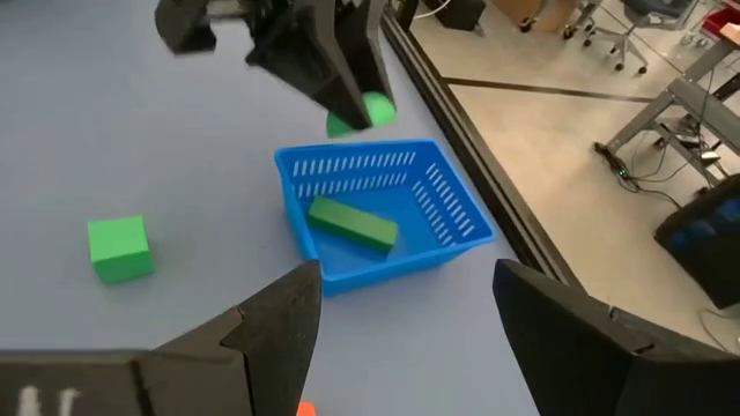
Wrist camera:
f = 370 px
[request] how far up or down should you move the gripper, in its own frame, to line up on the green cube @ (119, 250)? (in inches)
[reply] down 1.8
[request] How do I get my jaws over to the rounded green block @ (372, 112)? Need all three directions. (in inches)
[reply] left 0.4; up 1.2; forward 5.6
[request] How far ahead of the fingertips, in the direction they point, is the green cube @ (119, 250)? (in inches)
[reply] 4.0
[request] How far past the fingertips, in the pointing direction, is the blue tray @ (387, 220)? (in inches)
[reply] 8.6
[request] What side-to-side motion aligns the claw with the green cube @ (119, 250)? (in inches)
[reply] left 6.4
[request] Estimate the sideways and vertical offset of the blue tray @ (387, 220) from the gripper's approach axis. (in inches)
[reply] right 0.1; down 2.8
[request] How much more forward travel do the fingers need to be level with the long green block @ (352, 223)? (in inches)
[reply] 7.4
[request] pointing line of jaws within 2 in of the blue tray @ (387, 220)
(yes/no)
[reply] No.
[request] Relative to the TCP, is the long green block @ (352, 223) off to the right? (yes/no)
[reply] No.
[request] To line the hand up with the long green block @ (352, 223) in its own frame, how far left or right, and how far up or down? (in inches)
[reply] left 1.1; down 2.5
